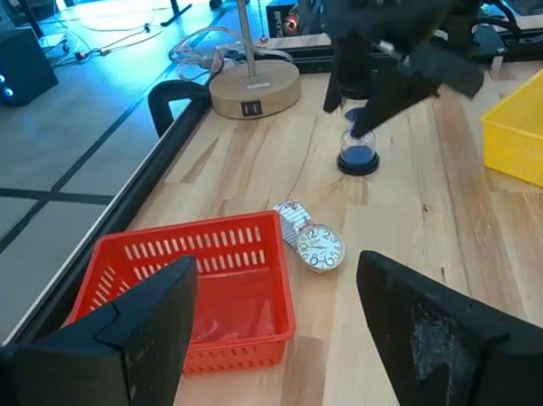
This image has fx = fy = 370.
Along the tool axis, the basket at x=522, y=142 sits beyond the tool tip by 228 mm.
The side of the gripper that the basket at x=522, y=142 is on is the right.
